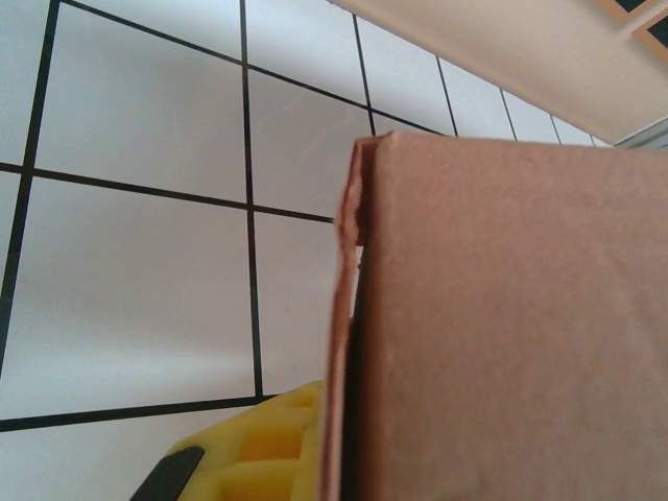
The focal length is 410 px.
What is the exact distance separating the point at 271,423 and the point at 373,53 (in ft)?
1.101

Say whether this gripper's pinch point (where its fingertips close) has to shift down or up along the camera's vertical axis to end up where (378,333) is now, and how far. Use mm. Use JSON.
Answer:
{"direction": "up", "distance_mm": 22}

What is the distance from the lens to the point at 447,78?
394 mm

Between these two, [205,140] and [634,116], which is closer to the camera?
[205,140]

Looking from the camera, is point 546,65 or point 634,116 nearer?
point 546,65

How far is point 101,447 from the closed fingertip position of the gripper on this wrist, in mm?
114

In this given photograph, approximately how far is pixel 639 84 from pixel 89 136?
2.044ft

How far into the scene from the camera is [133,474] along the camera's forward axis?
156 mm

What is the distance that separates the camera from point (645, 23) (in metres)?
0.434

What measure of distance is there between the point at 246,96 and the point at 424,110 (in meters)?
0.169

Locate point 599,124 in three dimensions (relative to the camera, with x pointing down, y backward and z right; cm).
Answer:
(-18.1, -57.6, 37.7)

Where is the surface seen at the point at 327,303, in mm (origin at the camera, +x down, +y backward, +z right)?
(28, -232, -3)

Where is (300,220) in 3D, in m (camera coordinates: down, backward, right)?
(-0.019, -0.241, -0.019)

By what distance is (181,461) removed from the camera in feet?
0.197

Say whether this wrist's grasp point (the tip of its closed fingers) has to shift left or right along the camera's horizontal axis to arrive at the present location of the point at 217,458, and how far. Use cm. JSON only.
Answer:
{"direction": "left", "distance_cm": 1.8}

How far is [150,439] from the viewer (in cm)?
16.4

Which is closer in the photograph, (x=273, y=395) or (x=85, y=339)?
(x=85, y=339)

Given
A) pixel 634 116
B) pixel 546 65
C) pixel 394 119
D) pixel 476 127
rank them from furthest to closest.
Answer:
pixel 634 116 > pixel 546 65 > pixel 476 127 > pixel 394 119

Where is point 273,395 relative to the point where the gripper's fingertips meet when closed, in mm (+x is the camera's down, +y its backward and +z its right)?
(34, -103, -29)

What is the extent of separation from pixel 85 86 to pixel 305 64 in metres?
0.146

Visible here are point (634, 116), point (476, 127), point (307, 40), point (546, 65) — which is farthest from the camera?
point (634, 116)

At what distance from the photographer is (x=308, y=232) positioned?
0.792 feet

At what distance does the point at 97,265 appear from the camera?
17.5 centimetres

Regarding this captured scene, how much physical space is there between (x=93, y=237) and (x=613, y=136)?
69.4 centimetres

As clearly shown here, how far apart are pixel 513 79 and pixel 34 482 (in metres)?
0.533

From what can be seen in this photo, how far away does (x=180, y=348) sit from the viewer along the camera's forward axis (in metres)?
0.182

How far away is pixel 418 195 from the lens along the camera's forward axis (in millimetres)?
69
